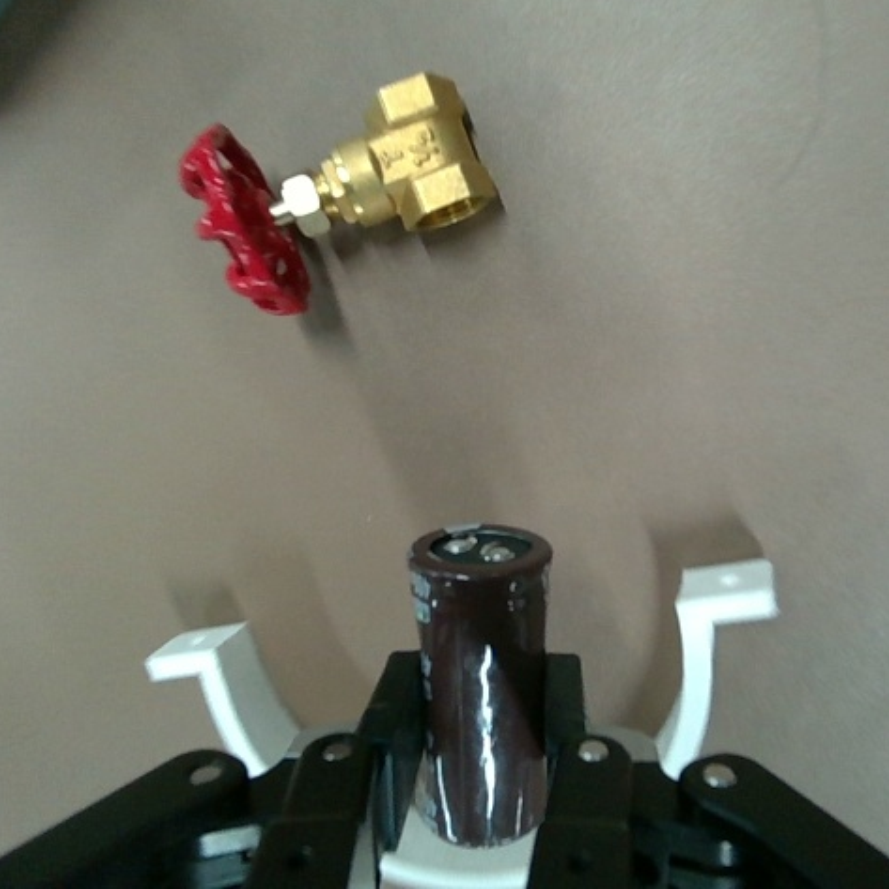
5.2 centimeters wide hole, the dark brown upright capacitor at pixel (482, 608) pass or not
Yes.
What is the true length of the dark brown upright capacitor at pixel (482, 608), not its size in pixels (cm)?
6.5
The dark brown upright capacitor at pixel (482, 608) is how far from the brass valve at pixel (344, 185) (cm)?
12.1
